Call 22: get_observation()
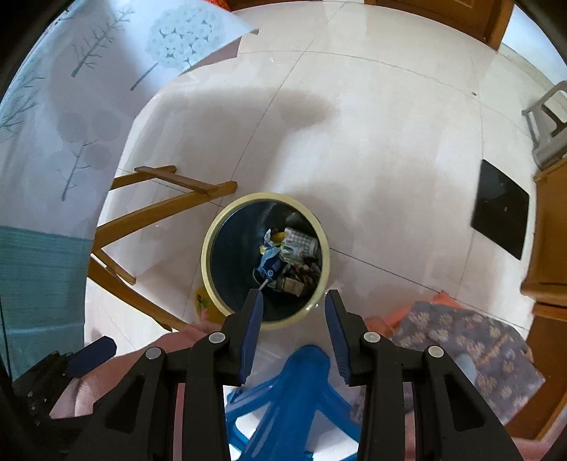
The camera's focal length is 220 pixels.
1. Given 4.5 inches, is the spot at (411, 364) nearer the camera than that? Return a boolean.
True
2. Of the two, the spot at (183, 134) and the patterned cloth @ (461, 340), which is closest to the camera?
The patterned cloth @ (461, 340)
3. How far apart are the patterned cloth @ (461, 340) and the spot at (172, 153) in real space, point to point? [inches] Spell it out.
Fifty-two inches
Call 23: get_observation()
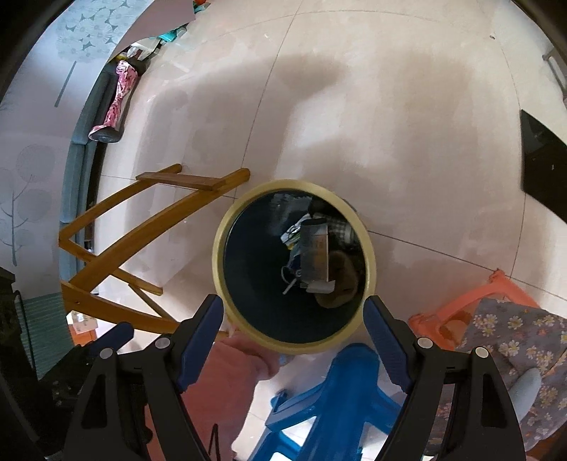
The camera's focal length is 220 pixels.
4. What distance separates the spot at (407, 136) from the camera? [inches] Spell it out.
Twenty-one inches
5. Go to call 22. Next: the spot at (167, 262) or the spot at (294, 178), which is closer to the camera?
The spot at (294, 178)
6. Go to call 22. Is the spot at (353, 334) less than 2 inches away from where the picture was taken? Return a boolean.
False
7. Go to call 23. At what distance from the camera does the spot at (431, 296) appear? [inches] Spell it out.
Twenty-one inches
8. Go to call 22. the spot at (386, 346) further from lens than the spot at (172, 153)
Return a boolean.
False
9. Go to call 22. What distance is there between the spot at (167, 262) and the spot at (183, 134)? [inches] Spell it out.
Twenty-six inches
